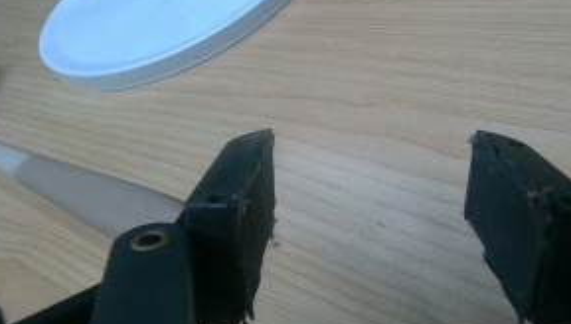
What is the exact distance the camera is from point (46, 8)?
0.390m

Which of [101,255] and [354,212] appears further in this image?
[101,255]

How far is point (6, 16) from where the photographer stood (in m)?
0.412

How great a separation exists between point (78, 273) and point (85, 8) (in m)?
0.225

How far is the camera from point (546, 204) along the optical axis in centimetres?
6.8

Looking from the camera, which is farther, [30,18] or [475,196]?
[30,18]

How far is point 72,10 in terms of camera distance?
338 millimetres

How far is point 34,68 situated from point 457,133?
299 millimetres

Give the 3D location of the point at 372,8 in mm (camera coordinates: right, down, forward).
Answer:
(47, -83, 225)

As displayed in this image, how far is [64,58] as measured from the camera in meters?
0.290

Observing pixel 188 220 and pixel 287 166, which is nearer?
pixel 188 220

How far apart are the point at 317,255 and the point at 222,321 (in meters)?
0.075

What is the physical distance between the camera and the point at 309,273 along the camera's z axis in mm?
147

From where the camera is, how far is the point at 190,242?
0.245 feet

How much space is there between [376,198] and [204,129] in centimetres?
9.7

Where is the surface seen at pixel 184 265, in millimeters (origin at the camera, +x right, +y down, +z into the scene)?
(-14, 15, 64)

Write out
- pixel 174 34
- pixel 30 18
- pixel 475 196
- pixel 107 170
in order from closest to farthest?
pixel 475 196 → pixel 107 170 → pixel 174 34 → pixel 30 18

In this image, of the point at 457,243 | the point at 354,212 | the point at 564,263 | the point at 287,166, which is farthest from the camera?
the point at 287,166

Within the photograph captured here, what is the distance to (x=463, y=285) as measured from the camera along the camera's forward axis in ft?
0.414

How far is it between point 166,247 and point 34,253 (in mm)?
166

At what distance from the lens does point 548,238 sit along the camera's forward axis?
0.219 ft

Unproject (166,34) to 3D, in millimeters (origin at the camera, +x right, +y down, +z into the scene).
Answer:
(-70, -77, 263)

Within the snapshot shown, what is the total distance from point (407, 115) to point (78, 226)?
0.506ft
